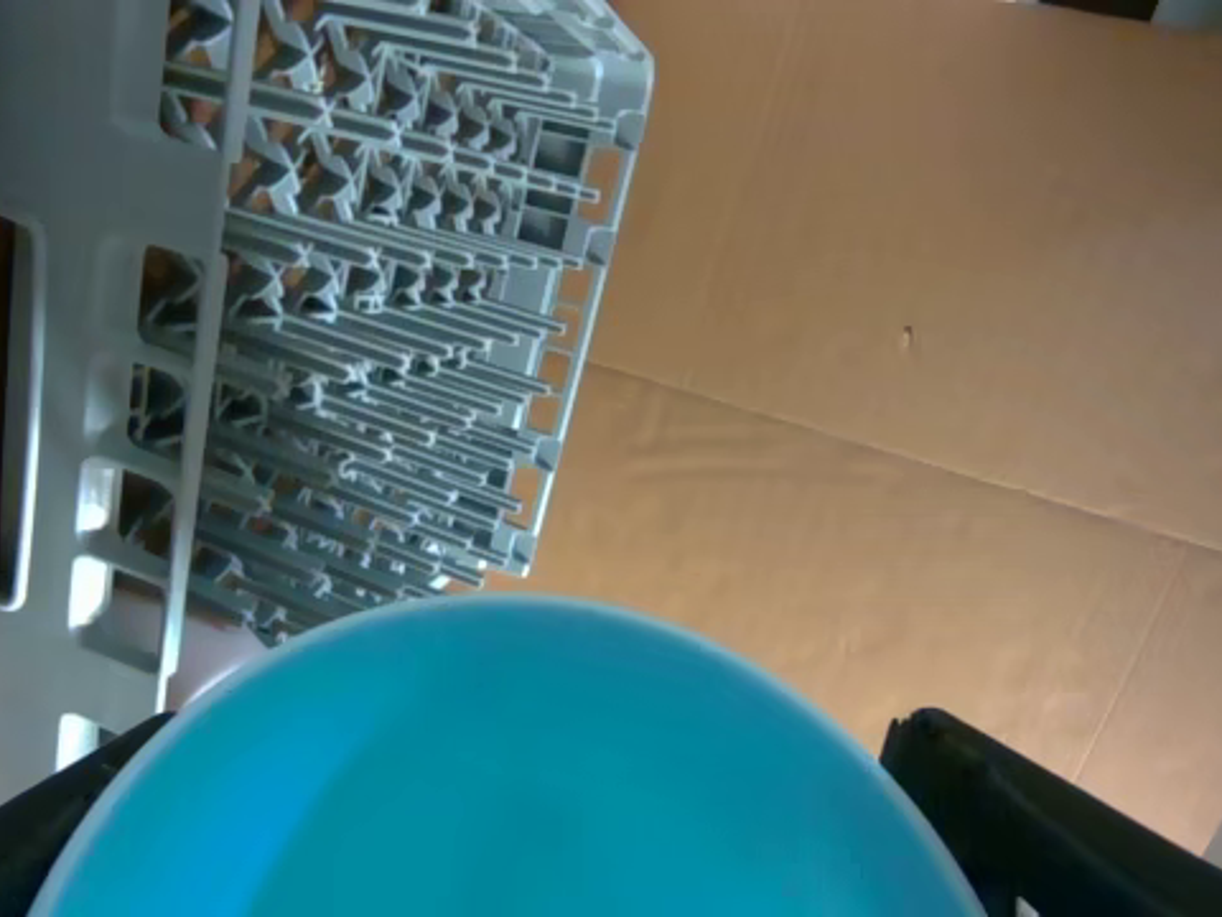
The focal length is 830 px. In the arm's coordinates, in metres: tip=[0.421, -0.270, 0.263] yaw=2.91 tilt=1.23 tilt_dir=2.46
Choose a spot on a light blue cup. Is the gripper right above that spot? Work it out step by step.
Light blue cup: pixel (495, 755)
Going straight down, the gripper lands at: (534, 753)
Error right in the picture ≈ -0.002 m
Error up in the picture ≈ -0.001 m
Picture right, in the arm's axes = (cos(yaw), sin(yaw)) = (cos(2.91), sin(2.91)) = (-0.973, 0.230)
Picture up, in the arm's axes = (-sin(yaw), cos(yaw)) = (-0.230, -0.973)
Move = error right · picture right + error up · picture up = -0.002 · (-0.973, 0.230) + (-0.001) · (-0.230, -0.973) = (0.002, 0.001) m
Target = tip + move = (0.421, -0.270) + (0.002, 0.001) = (0.423, -0.269) m
Length of the move = √(0.002² + 0.001²) = 0.002 m
Lined up (within 0.02 m)? 0.002 < 0.02, so yes
